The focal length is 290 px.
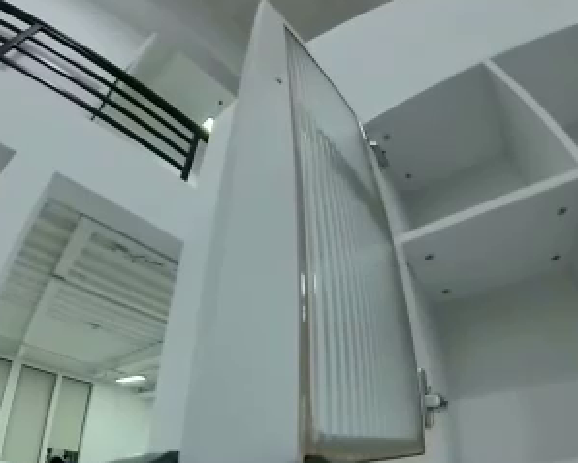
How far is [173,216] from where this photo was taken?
157.8cm

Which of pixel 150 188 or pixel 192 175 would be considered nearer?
pixel 150 188

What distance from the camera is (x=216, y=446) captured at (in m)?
0.072

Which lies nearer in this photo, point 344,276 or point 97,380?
point 344,276

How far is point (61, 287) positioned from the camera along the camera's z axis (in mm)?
2068

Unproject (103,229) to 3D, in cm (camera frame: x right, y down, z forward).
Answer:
(-108.0, -6.0, 154.6)

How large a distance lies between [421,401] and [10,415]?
21.228 ft

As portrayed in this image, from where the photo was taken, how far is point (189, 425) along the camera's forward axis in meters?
0.074

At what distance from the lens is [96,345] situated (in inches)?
127.20

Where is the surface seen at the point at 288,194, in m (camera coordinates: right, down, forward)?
(0.000, -0.020, 0.161)

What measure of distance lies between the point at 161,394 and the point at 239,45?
161.33 inches

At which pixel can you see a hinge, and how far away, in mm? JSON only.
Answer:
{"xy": [431, 398], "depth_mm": 252}

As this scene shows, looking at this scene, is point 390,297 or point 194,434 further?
point 390,297

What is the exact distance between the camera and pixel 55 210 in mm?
1484

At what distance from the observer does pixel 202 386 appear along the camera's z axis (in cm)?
8.0

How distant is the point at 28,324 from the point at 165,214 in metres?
3.043

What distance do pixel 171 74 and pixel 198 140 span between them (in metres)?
1.607

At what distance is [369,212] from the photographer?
0.986 ft
